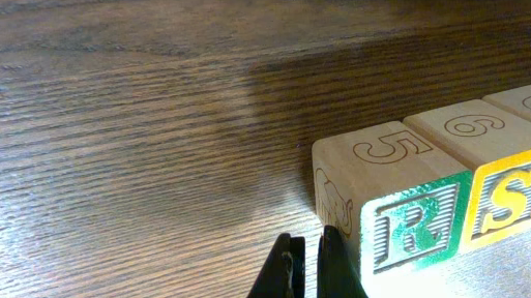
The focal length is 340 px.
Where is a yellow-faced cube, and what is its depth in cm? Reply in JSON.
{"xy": [503, 147], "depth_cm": 8.7}
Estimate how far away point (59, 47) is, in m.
0.070
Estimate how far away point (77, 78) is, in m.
0.073
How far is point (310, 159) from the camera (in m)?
0.102
